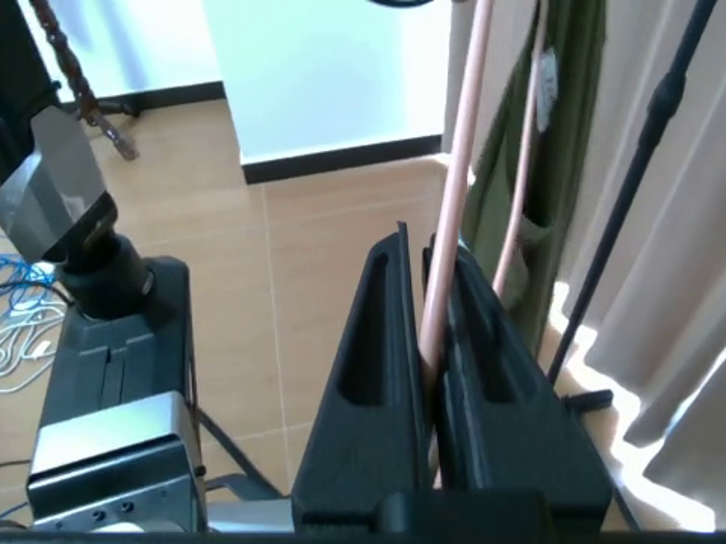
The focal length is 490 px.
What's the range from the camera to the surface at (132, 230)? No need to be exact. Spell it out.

One hundred eighty-seven centimetres.

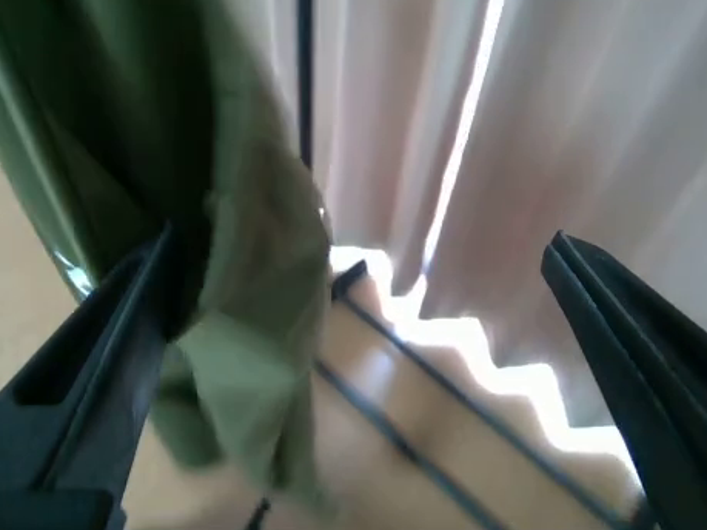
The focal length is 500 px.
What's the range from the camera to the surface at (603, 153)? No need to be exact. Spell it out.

Sixty-three centimetres.

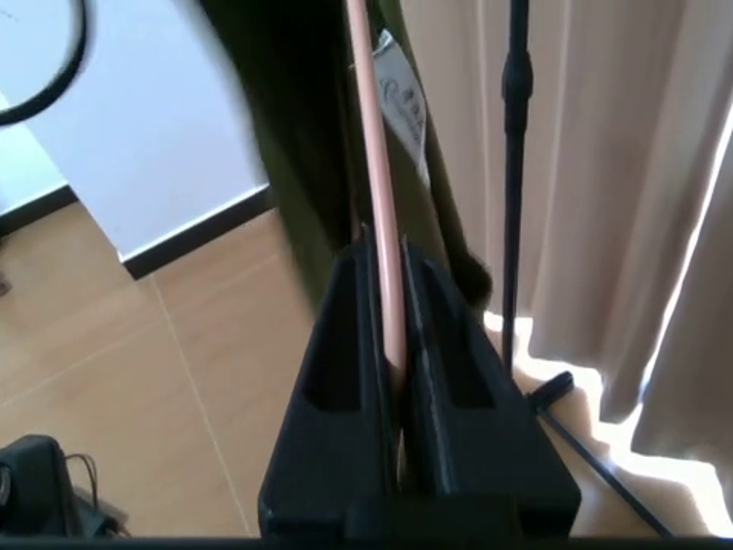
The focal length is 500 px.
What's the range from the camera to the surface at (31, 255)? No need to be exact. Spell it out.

Two hundred eight centimetres.

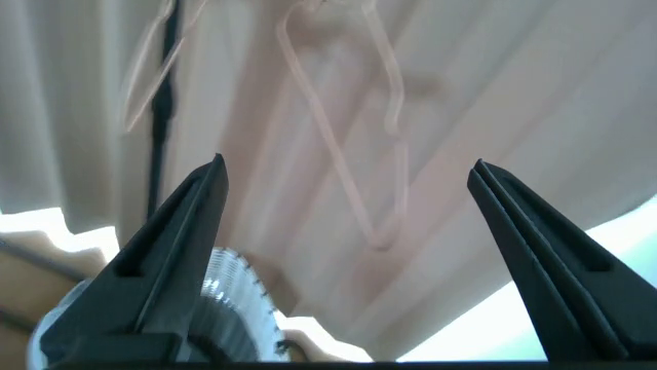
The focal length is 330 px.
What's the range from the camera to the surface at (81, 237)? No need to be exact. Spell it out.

Ninety-nine centimetres.

